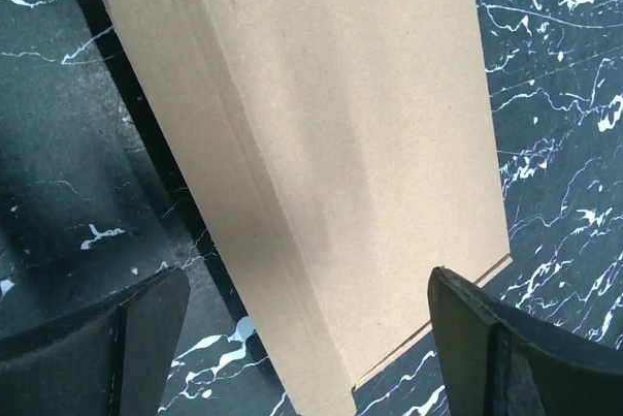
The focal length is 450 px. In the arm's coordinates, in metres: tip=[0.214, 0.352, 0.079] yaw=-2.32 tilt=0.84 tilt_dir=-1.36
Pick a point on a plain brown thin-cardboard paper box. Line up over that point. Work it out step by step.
Plain brown thin-cardboard paper box: pixel (310, 73)
Spot straight below the gripper: (260, 252)
Error right in the picture ≈ 0.021 m
Error up in the picture ≈ 0.069 m
Picture right, in the arm's axes = (cos(yaw), sin(yaw)) = (cos(-2.32), sin(-2.32)) = (-0.681, -0.732)
Picture up, in the arm's axes = (-sin(yaw), cos(yaw)) = (0.732, -0.681)
Move = error right × picture right + error up × picture up = 0.021 × (-0.681, -0.732) + 0.069 × (0.732, -0.681) = (0.036, -0.062) m
New position = tip + move = (0.214, 0.352) + (0.036, -0.062) = (0.250, 0.290) m
Distance to move = √(0.036² + (-0.062)²) = 0.072 m
Already lined up (within 0.02 m)? 0.072 ≥ 0.02, so no
